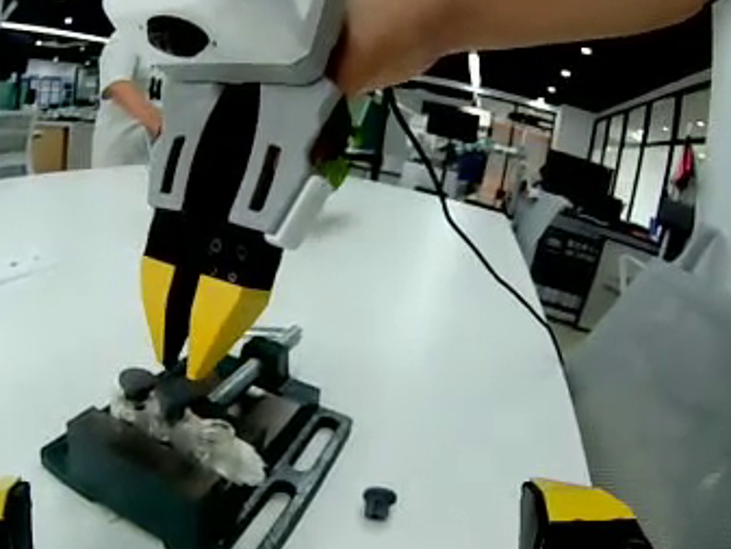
<question>How much greater is the camera distance to the spot at pixel column 361, row 378 than to the spot at pixel column 378, row 424?</question>
<answer>Around 6.2 centimetres deeper.</answer>
<question>Estimate the real-world distance between the spot at pixel column 213, row 72 and the spot at pixel column 515, row 419.</question>
<answer>My estimate is 35.5 centimetres.</answer>
<question>In this picture, how far from the camera is the spot at pixel column 539, row 528?</question>
<answer>Close to 8.7 centimetres.</answer>
<question>Kindly provide the distance between the spot at pixel column 547, row 85 and the spot at pixel column 378, row 424.</question>
<answer>Roughly 700.7 centimetres in a straight line.</answer>
<question>Find the depth of the spot at pixel column 515, row 419.</question>
<answer>Somewhere near 37.8 centimetres.</answer>
<question>Of the spot at pixel column 415, row 504 and the spot at pixel column 213, row 72, which has the smaller depth?</question>
<answer>That would be the spot at pixel column 213, row 72.</answer>
